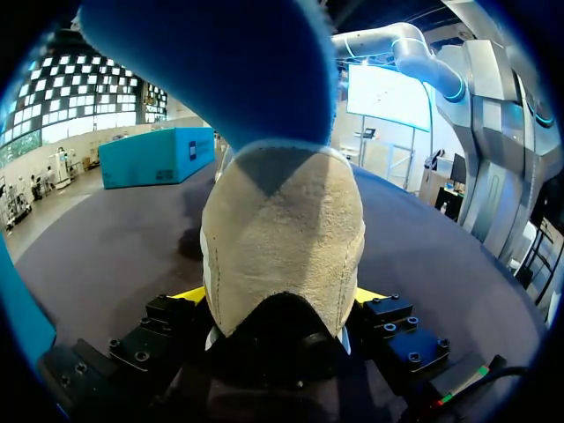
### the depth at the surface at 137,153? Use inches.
13.9in.

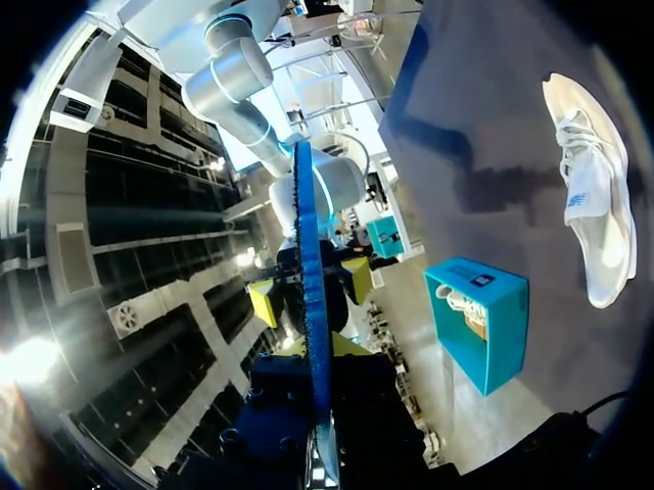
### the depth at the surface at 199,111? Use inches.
12.3in.

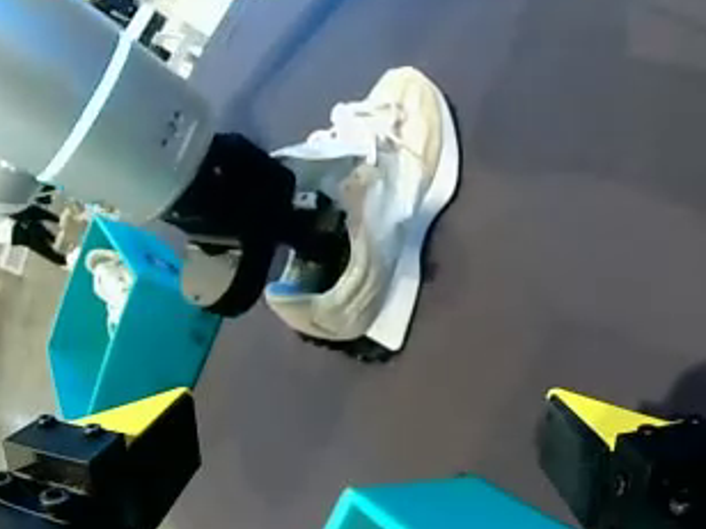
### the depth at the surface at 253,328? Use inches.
23.3in.

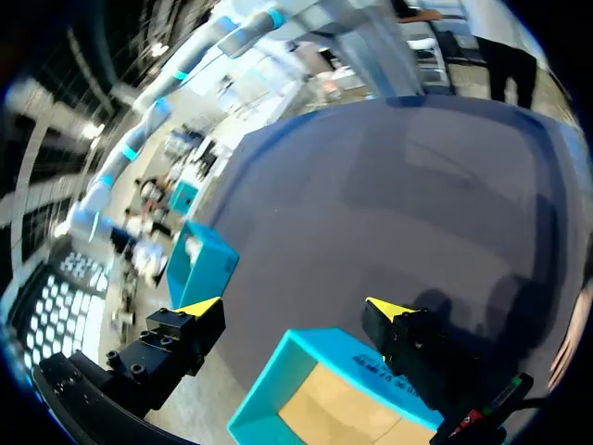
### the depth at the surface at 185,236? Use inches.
31.5in.

